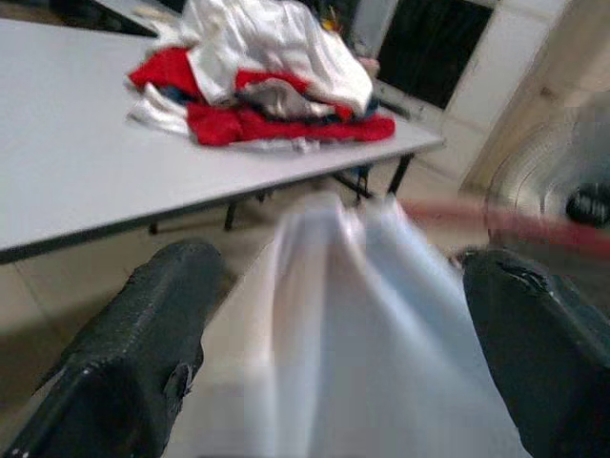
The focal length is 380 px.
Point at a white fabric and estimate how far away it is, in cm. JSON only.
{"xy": [270, 35], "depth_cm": 63.1}
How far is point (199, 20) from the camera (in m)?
0.640
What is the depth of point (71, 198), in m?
0.371
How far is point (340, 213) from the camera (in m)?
0.138
